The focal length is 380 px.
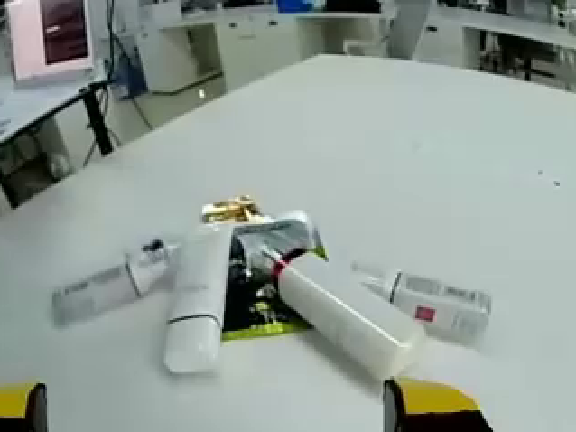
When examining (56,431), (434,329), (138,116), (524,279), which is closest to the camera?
(56,431)

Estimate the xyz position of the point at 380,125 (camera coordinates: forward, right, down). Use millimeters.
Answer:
(638, 163, -154)

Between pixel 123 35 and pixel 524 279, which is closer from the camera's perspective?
pixel 524 279

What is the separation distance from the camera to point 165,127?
0.742 meters

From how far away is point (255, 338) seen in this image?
29.7 centimetres

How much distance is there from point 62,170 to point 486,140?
84.95 inches

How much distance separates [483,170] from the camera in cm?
48.7

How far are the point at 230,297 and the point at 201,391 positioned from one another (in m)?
0.096

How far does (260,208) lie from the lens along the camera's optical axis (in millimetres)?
454

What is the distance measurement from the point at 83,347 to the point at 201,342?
11.9 centimetres

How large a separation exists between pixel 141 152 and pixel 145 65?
347.9 cm

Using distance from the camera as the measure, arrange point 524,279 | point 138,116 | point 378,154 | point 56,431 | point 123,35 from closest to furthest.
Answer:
1. point 56,431
2. point 524,279
3. point 378,154
4. point 138,116
5. point 123,35

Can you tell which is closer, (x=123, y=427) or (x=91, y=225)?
(x=123, y=427)

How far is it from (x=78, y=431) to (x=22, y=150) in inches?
95.07

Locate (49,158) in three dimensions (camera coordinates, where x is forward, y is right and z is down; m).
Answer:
(2.001, -1.445, -0.366)

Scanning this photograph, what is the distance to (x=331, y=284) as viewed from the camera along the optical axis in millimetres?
288

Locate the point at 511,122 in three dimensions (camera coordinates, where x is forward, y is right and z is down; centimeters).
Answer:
(62.9, 43.8, -17.5)

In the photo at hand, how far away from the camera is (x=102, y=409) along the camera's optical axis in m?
0.240

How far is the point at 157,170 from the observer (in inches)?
22.49

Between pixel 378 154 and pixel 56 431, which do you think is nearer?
pixel 56 431

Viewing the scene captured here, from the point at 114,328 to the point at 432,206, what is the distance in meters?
0.363

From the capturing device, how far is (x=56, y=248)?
41.9cm

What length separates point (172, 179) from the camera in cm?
53.9
